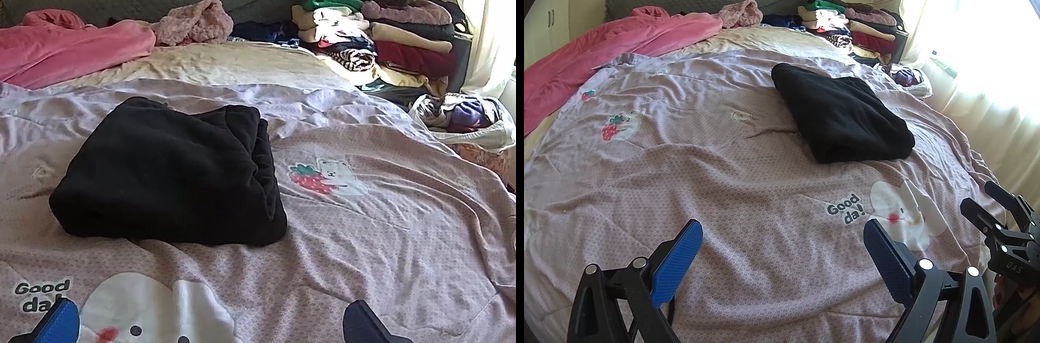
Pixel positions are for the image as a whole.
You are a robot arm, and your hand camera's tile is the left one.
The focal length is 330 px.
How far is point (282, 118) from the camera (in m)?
0.517
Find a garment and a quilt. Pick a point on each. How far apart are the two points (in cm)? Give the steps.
Garment: pixel (171, 177), depth ≈ 27.4 cm
Quilt: pixel (402, 246), depth ≈ 26.5 cm
Offset across the image ≈ 21.7 cm
Depth offset = 27.4 - 26.5 = 0.9 cm
Straight-line distance = √(offset across the image² + depth offset²) = √(21.7² + 0.9²) = 21.7 cm
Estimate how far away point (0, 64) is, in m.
0.780
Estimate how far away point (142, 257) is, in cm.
24.8
